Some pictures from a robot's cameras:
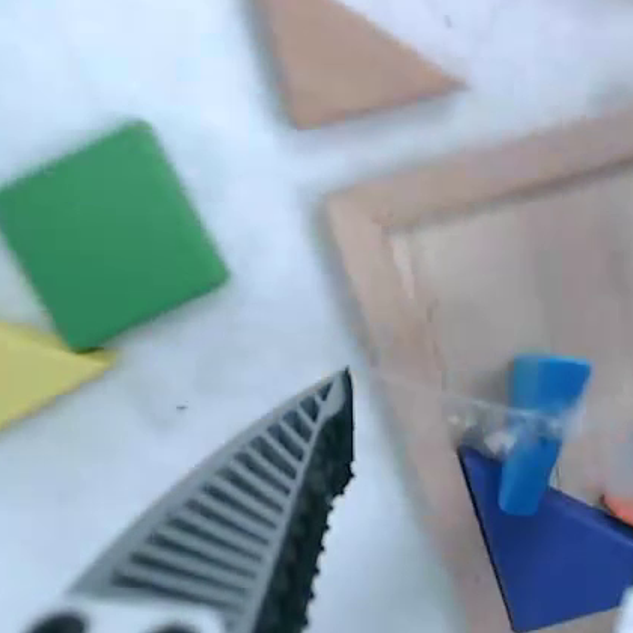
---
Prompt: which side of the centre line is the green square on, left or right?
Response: left

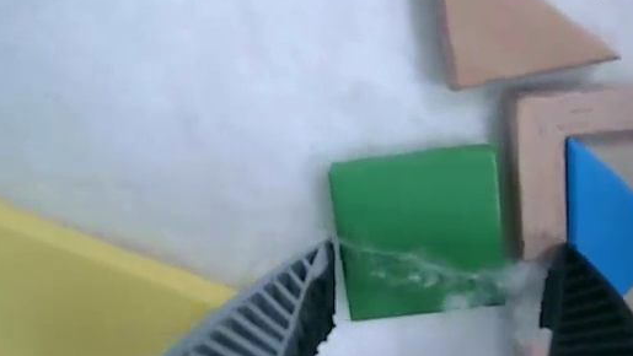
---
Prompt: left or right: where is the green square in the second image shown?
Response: right

